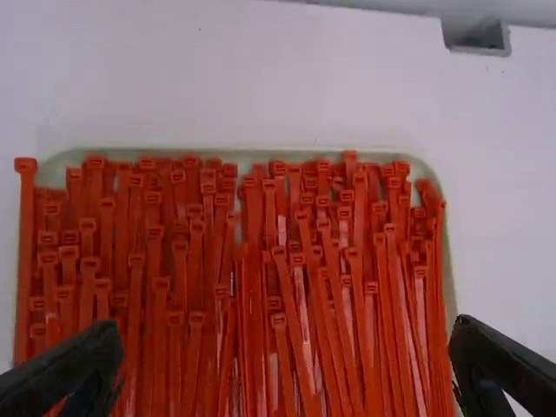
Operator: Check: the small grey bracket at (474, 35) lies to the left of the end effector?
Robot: Nope
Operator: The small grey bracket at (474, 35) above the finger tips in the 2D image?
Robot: Yep
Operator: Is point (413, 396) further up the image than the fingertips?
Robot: Nope
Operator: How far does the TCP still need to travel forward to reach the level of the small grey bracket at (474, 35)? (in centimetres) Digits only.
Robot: 26.8
